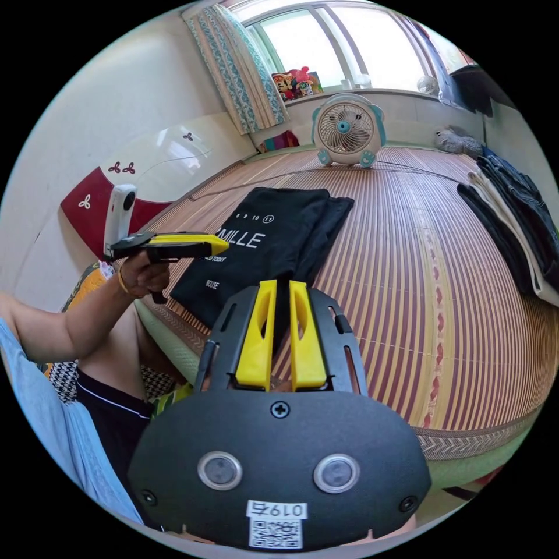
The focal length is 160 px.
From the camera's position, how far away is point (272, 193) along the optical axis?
1.933 feet

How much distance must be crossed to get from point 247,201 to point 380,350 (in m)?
0.65

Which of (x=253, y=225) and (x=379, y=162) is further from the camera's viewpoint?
(x=379, y=162)

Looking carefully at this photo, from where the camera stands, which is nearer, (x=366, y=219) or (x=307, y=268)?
(x=307, y=268)

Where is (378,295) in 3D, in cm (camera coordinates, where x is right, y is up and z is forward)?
(19.3, -2.5, 29.3)

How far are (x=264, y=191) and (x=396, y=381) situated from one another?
0.72 m

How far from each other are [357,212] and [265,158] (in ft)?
6.95

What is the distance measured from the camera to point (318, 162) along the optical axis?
1009mm

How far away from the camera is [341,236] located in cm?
43.2

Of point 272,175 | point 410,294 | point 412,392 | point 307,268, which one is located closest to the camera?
point 412,392

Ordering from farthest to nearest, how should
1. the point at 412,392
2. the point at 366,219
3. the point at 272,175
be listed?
1. the point at 272,175
2. the point at 366,219
3. the point at 412,392

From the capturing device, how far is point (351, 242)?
0.41 meters

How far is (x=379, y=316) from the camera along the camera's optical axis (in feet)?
0.88

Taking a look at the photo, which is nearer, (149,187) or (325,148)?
(325,148)

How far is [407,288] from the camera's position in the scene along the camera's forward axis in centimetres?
27.5

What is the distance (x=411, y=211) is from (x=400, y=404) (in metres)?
0.53

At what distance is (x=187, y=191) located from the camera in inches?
61.47

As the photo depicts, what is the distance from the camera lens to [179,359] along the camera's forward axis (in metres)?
0.40

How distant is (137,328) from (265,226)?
30.02 inches

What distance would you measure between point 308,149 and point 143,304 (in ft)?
7.10

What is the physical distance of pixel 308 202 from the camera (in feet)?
1.64

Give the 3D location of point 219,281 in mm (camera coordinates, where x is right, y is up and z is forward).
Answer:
(-164, 3, 418)

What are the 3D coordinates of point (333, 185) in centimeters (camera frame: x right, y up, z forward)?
(24.1, 45.1, 66.7)
